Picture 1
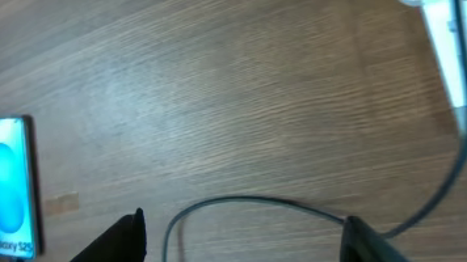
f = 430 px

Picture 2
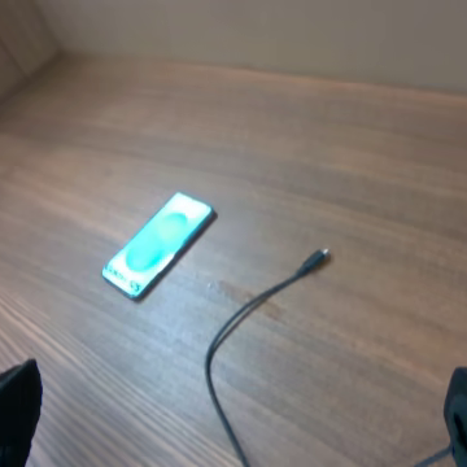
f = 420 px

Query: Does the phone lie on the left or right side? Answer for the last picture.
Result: Left
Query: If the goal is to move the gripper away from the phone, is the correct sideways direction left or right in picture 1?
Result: Right
